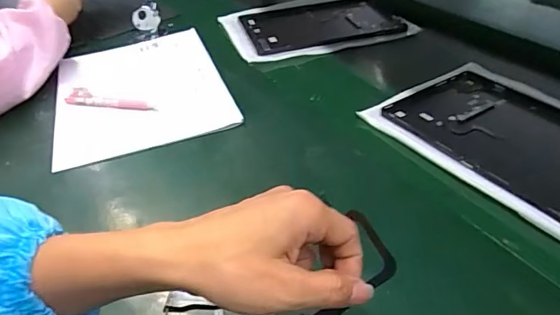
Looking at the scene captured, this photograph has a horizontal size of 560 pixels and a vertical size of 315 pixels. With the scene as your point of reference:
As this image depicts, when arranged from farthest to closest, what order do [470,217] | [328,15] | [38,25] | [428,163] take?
[328,15], [38,25], [428,163], [470,217]

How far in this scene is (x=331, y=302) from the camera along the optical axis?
0.249 m

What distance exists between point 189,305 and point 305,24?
1.836 ft

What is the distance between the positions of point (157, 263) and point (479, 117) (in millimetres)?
434

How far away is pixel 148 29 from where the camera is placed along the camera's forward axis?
0.790 meters

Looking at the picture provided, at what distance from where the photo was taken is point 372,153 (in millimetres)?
468

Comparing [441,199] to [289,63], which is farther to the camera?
[289,63]

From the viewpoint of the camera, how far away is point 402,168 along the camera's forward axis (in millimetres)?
451

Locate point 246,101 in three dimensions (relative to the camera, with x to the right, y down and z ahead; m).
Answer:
(-0.046, -0.075, 0.616)

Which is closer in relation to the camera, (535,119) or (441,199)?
(441,199)

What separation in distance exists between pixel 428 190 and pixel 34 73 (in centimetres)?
53.0

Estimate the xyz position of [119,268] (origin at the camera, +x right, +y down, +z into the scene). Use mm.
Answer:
(-81, 56, 230)

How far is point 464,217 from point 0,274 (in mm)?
351

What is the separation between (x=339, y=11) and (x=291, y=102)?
1.058 ft

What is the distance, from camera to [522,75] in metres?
0.620

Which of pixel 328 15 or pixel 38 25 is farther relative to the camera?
pixel 328 15

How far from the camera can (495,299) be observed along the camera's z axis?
340 mm

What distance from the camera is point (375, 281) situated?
273 millimetres

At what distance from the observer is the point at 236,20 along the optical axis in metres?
0.822

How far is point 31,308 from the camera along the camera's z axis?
0.768ft

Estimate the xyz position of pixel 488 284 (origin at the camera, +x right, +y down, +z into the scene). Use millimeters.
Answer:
(156, 95, 352)

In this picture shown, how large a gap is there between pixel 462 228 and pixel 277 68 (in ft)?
1.213

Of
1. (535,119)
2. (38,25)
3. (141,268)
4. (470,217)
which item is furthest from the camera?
(38,25)
